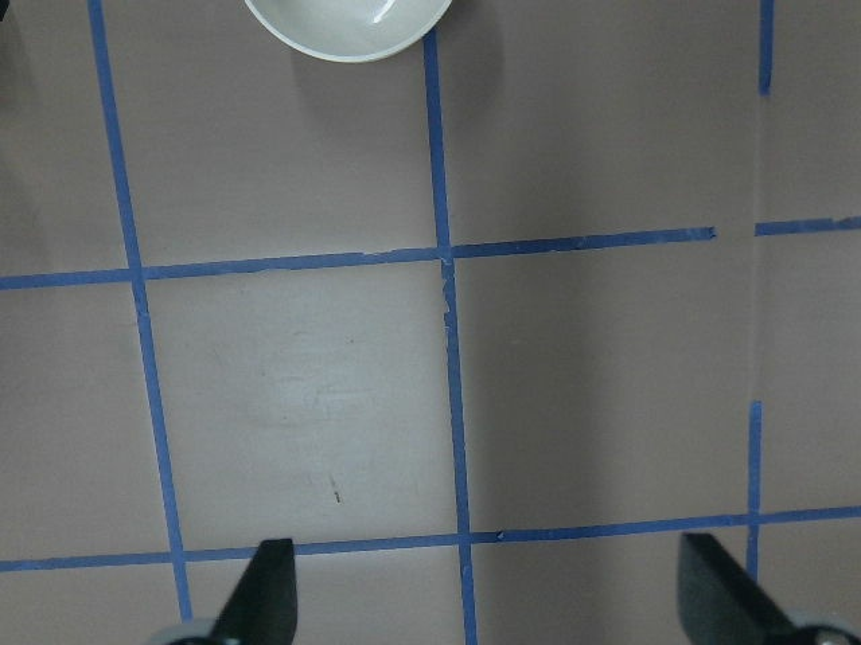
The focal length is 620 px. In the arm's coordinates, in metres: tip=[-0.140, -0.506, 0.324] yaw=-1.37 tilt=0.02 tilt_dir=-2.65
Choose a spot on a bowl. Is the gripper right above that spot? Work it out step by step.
Bowl: pixel (332, 30)
Going straight down, the gripper lands at: (450, 340)
Error right in the picture ≈ -0.079 m
Error up in the picture ≈ 0.228 m
Picture right, in the arm's axes = (cos(yaw), sin(yaw)) = (cos(-1.37), sin(-1.37)) = (0.199, -0.980)
Picture up, in the arm's axes = (-sin(yaw), cos(yaw)) = (0.980, 0.199)
Move = error right × picture right + error up × picture up = -0.079 × (0.199, -0.980) + 0.228 × (0.980, 0.199) = (0.208, 0.123) m
Target = tip + move = (-0.140, -0.506) + (0.208, 0.123) = (0.068, -0.383) m
Distance to move = √(0.208² + 0.123²) = 0.242 m
Lined up (within 0.02 m)? 0.242 ≥ 0.02, so no
